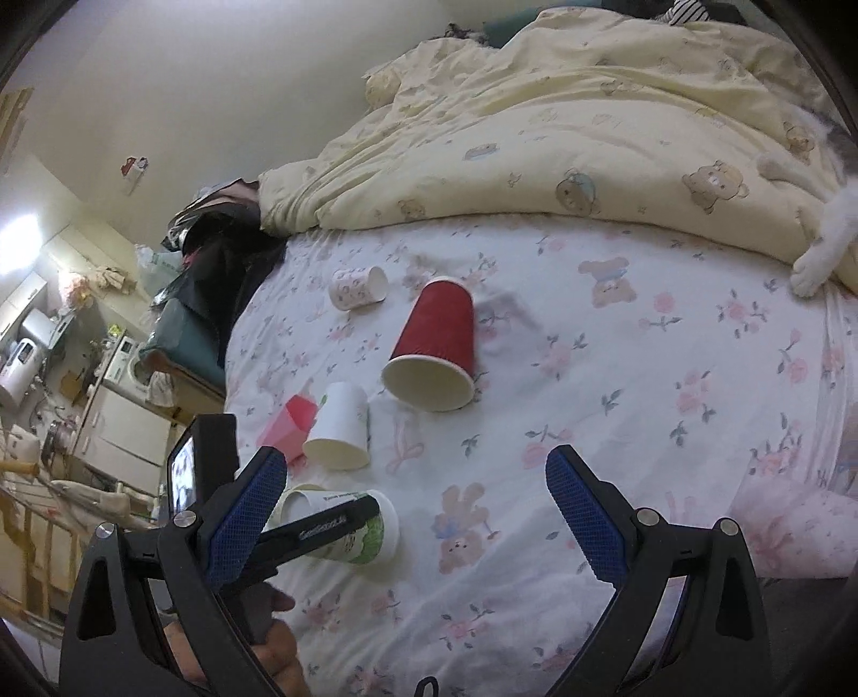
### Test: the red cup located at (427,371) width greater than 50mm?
Yes.

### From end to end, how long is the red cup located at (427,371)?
129mm.

